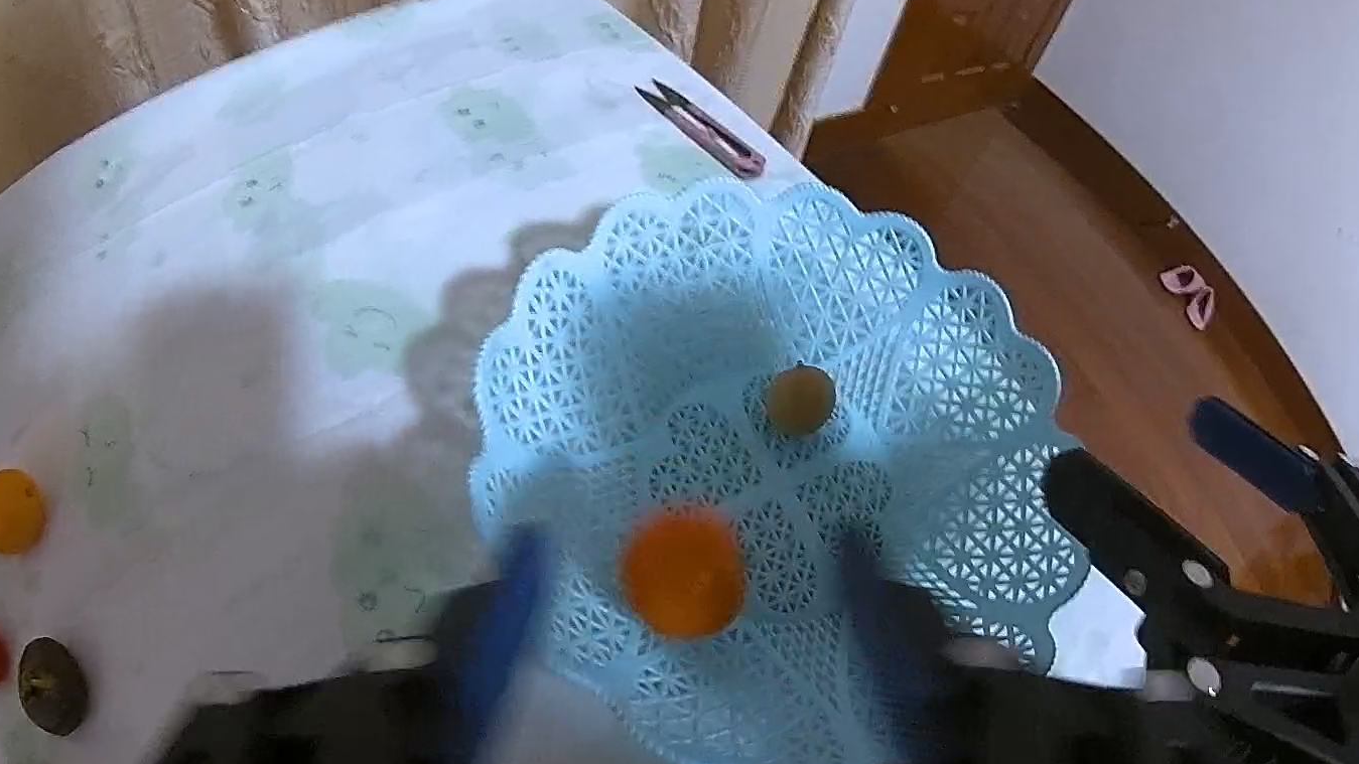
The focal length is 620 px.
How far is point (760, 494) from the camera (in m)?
0.22
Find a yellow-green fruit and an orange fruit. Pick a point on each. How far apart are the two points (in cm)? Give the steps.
Yellow-green fruit: pixel (800, 398), depth ≈ 22.6 cm
Orange fruit: pixel (682, 574), depth ≈ 16.6 cm
Offset across the image ≈ 6.3 cm
Depth offset = 22.6 - 16.6 = 6.0 cm
Total distance = √(offset across the image² + depth offset²) = √(6.3² + 6.0²) = 8.7 cm
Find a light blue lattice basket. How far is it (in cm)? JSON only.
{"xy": [919, 315], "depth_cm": 24.6}
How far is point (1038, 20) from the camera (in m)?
1.58
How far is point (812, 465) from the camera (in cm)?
23.4
